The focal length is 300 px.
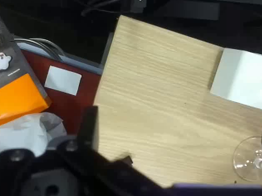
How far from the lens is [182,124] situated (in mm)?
507

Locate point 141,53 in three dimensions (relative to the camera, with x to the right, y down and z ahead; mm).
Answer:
(16, -71, 478)

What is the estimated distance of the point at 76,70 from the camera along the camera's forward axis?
2.183 feet

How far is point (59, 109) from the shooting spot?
0.673 meters

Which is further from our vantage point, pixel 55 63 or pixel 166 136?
pixel 55 63

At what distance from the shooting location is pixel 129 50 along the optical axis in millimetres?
476

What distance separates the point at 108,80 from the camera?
18.93 inches

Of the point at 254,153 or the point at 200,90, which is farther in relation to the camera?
the point at 254,153

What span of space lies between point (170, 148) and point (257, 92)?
16.4 cm

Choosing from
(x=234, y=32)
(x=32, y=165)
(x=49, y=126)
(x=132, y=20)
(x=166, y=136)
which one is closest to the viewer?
(x=32, y=165)

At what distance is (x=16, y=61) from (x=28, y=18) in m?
0.668

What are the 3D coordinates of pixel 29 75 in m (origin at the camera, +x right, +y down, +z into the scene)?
(-0.203, -0.045, 0.608)

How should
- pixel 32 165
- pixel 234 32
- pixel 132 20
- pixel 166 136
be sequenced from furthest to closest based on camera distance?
1. pixel 234 32
2. pixel 166 136
3. pixel 132 20
4. pixel 32 165

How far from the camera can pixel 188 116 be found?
506 millimetres

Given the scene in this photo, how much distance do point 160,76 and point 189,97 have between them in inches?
2.33

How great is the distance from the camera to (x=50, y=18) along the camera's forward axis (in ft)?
3.949

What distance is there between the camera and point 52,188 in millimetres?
116

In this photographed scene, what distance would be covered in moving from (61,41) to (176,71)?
838mm

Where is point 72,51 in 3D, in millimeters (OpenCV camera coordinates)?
(-240, -191, 1236)

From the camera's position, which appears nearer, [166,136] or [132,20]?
[132,20]

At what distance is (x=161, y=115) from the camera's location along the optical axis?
1.640 ft

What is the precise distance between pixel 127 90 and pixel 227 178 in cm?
23.7

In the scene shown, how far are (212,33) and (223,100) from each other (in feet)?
2.668
